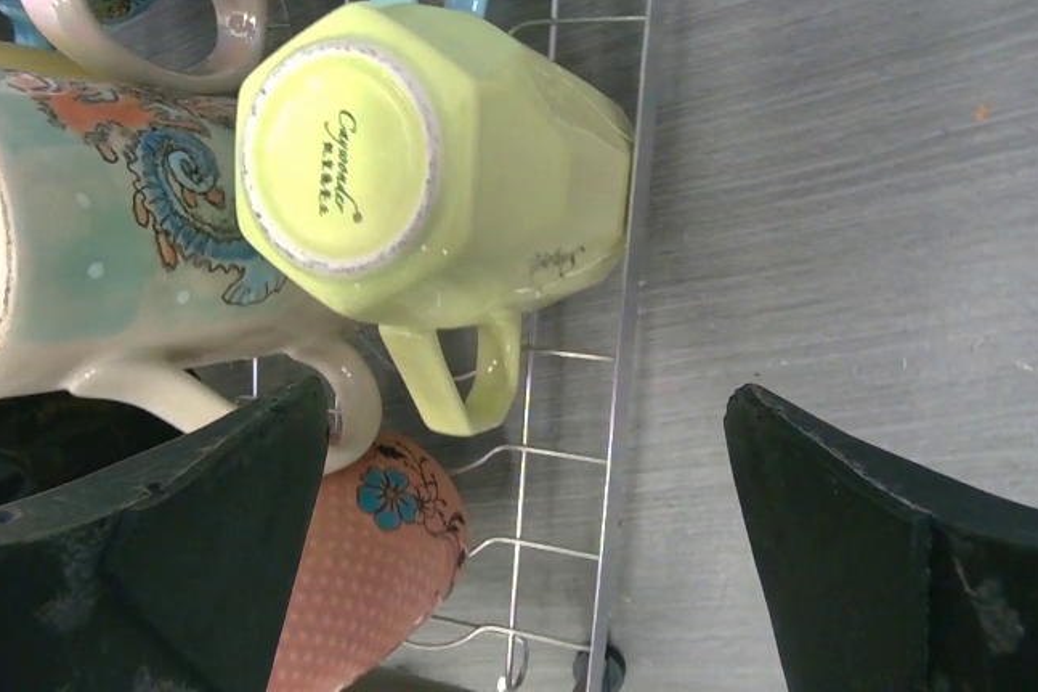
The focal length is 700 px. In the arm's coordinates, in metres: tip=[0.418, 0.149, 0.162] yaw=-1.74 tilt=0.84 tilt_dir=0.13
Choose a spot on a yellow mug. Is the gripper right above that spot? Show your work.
Yellow mug: pixel (435, 153)
Where the gripper would land: (639, 332)
Error right in the picture ≈ -0.013 m
Error up in the picture ≈ 0.051 m
Picture right, in the arm's axes = (cos(yaw), sin(yaw)) = (cos(-1.74), sin(-1.74)) = (-0.168, -0.986)
Picture up, in the arm's axes = (-sin(yaw), cos(yaw)) = (0.986, -0.168)
Move = error right * picture right + error up * picture up = -0.013 * (-0.168, -0.986) + 0.051 * (0.986, -0.168) = (0.052, 0.004) m
Goal = tip + move = (0.418, 0.149) + (0.052, 0.004) = (0.470, 0.153) m
Length of the move = sqrt(0.052^2 + 0.004^2) = 0.052 m
Lined up (within 0.02 m)? 0.052 >= 0.02, so no
